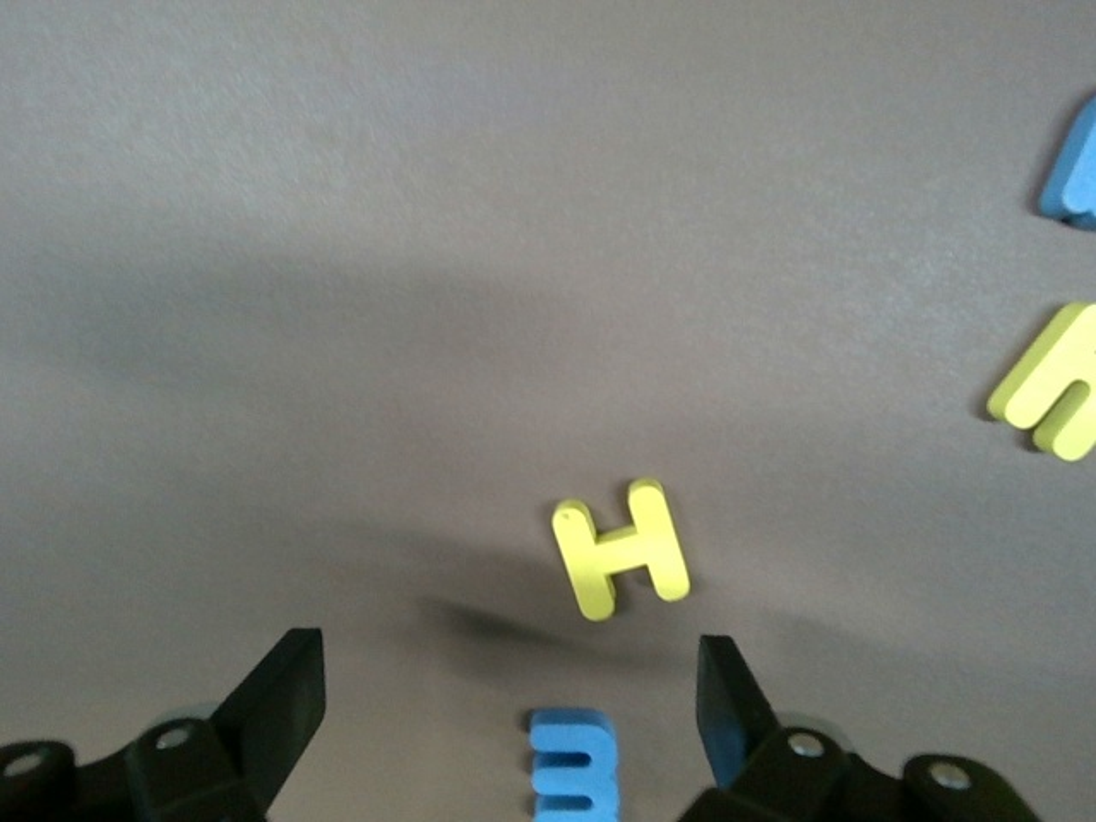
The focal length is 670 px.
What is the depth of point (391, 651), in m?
0.19
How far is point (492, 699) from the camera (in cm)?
18.7
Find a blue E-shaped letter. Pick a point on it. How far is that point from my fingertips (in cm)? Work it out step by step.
Where the fingertips would meet: pixel (511, 669), depth ≈ 16.4 cm
Blue E-shaped letter: pixel (572, 768), depth ≈ 18.1 cm
Forward = object depth − fingertip depth = 18.1 − 16.4 = 1.7 cm
Right of the fingertips ≈ 1.6 cm
Down from the fingertips ≈ 3.4 cm
Straight-line distance = √(forward² + right² + down²) = √(1.7² + 1.6² + 3.4²) = 4.1 cm
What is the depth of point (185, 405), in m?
0.18
